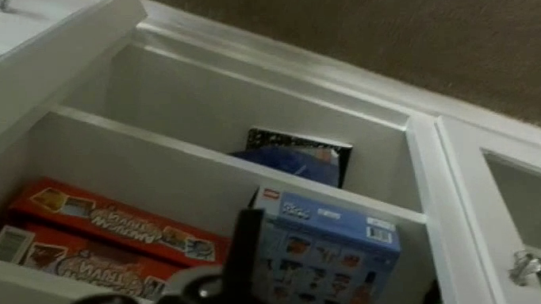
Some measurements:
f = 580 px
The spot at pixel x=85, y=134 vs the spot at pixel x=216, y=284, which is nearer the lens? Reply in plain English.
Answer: The nearer to the camera, of the spot at pixel x=85, y=134 and the spot at pixel x=216, y=284, is the spot at pixel x=216, y=284.
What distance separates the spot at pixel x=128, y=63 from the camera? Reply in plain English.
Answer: In camera coordinates, the spot at pixel x=128, y=63 has a depth of 1038 mm.
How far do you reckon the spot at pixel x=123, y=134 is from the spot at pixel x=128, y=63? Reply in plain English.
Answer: The distance from the spot at pixel x=123, y=134 to the spot at pixel x=128, y=63 is 313 mm.
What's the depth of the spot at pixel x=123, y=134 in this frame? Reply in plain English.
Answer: Seen from the camera, the spot at pixel x=123, y=134 lies at a depth of 762 mm.
